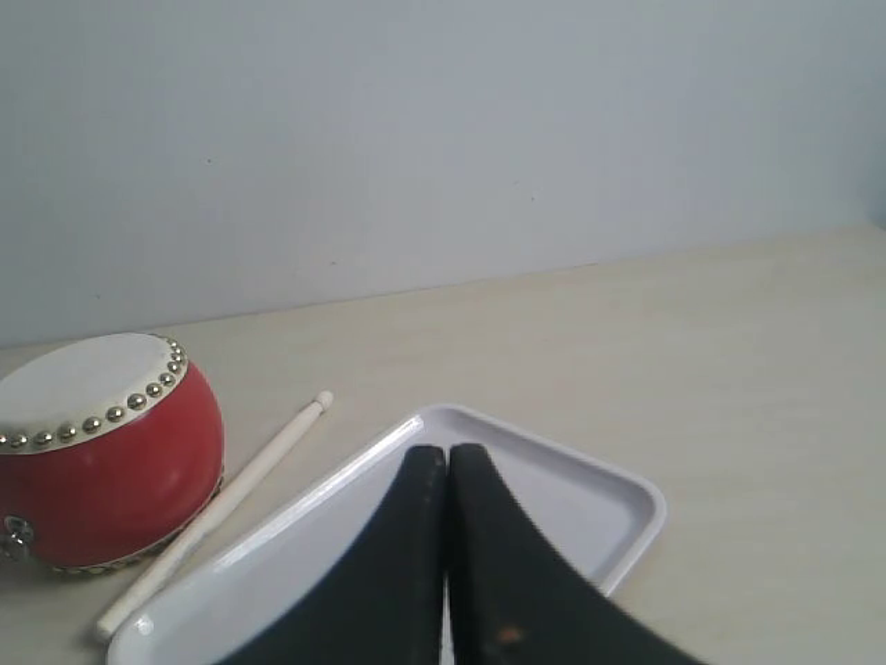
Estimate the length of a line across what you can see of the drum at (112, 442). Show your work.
Real size ≈ 14.2 cm
Edges: (112, 335), (112, 565)
Size in the image = 565 - 335 = 230 px
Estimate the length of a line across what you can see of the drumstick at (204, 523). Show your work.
Real size ≈ 22.4 cm
Edges: (96, 639), (329, 392)
Size in the image = sqrt((329 - 96)^2 + (639 - 392)^2) = 340 px
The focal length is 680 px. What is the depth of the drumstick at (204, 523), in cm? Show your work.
Depth = focal length * real size / size in the image = 680 * 22.4 / 340 = 44.8 cm
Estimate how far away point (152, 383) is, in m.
0.401
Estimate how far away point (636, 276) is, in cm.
65.6
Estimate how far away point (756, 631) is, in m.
0.315
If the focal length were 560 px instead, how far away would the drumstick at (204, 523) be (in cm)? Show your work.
Depth = focal length * real size / size in the image = 560 * 22.4 / 340 = 36.9 cm
